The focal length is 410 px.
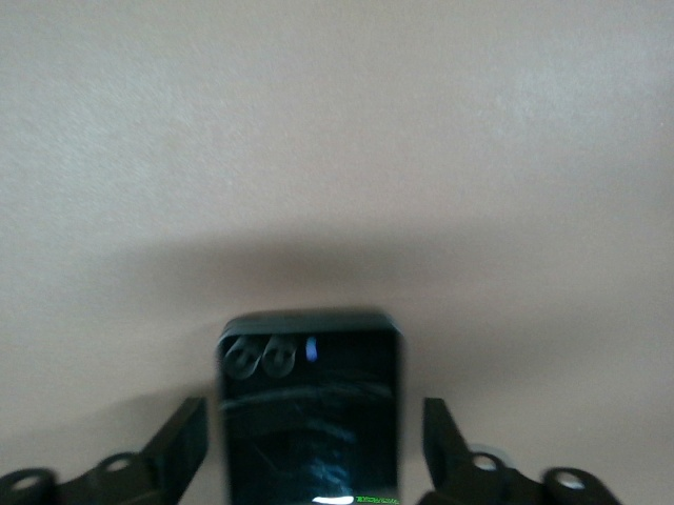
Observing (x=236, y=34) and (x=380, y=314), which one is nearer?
(x=236, y=34)

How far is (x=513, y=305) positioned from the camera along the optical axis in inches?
7.80

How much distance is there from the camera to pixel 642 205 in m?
0.204

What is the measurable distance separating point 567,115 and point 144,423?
0.759ft

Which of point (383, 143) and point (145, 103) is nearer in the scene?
point (145, 103)

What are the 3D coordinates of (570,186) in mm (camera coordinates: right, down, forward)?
(110, -34, 195)

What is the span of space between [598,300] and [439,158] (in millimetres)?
113

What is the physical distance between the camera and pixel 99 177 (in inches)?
6.04

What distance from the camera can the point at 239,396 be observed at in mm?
154

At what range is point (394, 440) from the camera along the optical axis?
0.542ft

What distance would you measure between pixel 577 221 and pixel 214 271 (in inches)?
6.78

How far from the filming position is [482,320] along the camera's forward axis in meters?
0.196

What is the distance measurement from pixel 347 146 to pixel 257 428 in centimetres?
11.8

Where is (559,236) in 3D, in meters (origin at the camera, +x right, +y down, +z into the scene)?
(0.107, -0.010, 0.197)

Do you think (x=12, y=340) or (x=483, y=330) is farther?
(x=483, y=330)

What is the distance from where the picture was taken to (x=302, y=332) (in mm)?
154

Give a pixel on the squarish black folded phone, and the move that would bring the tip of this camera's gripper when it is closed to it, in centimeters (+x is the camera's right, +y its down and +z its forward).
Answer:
(310, 421), offset (-0.1, 0.1, -0.7)

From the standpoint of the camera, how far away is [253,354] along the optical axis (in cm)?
15.3
